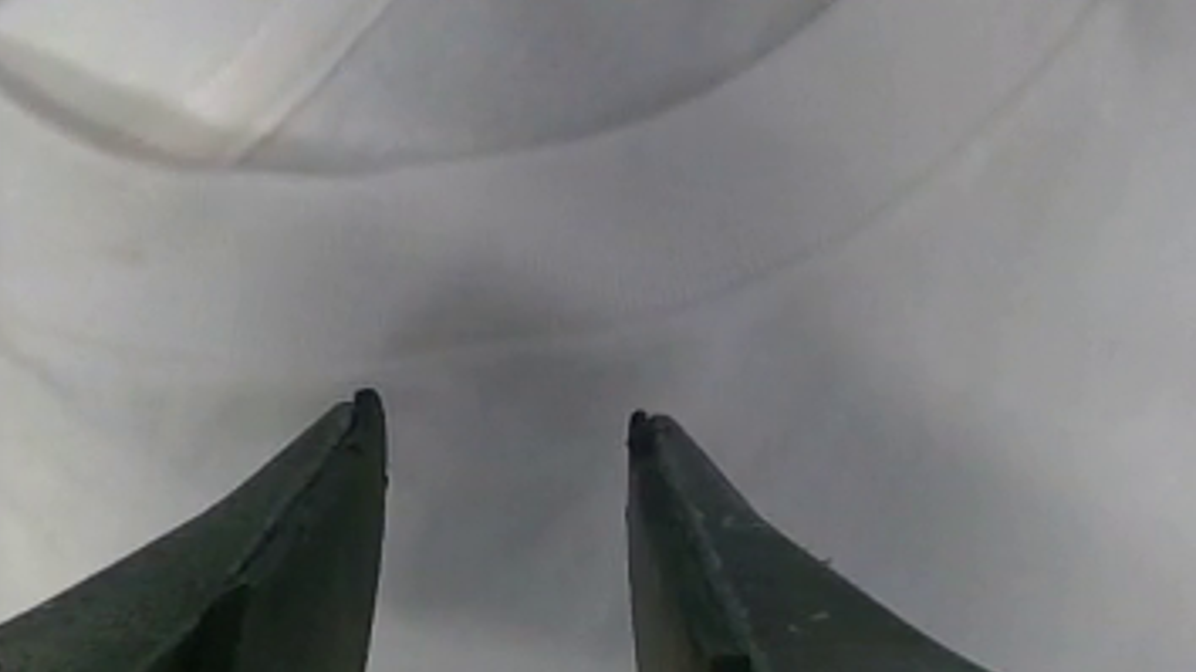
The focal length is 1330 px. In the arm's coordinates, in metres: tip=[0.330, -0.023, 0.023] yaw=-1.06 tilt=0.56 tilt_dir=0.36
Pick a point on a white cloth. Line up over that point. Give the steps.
White cloth: pixel (1052, 258)
Where the gripper would land: (497, 388)
Gap right in the picture ≈ 0.067 m
Gap up in the picture ≈ 0.017 m
Picture right, in the arm's axes = (cos(yaw), sin(yaw)) = (cos(-1.06), sin(-1.06)) = (0.489, -0.872)
Picture up, in the arm's axes = (-sin(yaw), cos(yaw)) = (0.872, 0.489)
Move = gap right × picture right + gap up × picture up = 0.067 × (0.489, -0.872) + 0.017 × (0.872, 0.489) = (0.048, -0.050) m
New position = tip + move = (0.330, -0.023) + (0.048, -0.050) = (0.378, -0.073) m
Length of the move = √(0.048² + (-0.050)²) = 0.069 m
Lined up before the move (within 0.02 m)? 0.069 ≥ 0.02, so no
